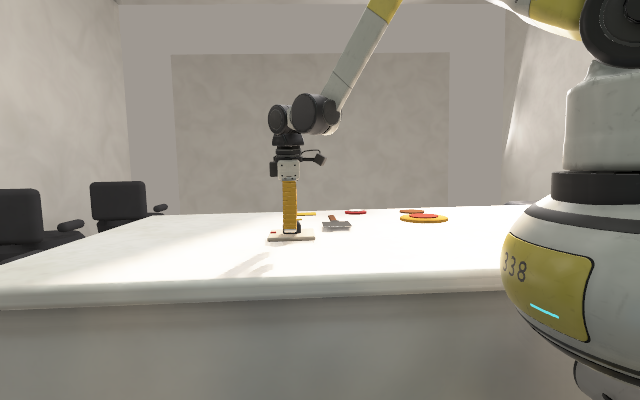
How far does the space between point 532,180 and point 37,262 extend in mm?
4396

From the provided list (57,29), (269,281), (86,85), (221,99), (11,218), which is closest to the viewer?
(269,281)

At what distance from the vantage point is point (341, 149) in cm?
631.1

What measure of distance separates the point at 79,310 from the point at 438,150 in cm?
638.9

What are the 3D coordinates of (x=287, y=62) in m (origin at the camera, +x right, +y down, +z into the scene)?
(-0.565, -2.391, 6.123)

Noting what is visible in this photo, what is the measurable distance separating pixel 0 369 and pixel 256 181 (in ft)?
18.62

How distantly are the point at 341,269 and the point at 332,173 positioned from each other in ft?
18.71

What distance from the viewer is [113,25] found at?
404.1 cm

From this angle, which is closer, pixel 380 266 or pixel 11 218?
pixel 380 266

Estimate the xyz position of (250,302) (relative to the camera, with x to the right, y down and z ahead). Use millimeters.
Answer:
(-136, 200, 689)

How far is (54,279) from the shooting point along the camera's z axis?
0.66 meters

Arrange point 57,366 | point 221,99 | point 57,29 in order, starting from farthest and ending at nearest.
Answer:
point 221,99, point 57,29, point 57,366

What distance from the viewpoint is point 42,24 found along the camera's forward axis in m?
2.92

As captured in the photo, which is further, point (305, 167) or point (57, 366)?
point (305, 167)

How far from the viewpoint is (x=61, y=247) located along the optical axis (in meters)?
0.93

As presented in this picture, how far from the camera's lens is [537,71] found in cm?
382.6

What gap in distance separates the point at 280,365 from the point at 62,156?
131.89 inches

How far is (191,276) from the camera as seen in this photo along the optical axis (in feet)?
2.15

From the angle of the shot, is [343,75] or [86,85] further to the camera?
[86,85]

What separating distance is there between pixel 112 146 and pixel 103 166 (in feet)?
1.01

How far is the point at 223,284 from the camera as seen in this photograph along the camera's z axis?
634 mm

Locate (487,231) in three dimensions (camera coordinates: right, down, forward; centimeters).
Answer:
(48.3, 9.1, 101.5)

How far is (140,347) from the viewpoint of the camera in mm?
687
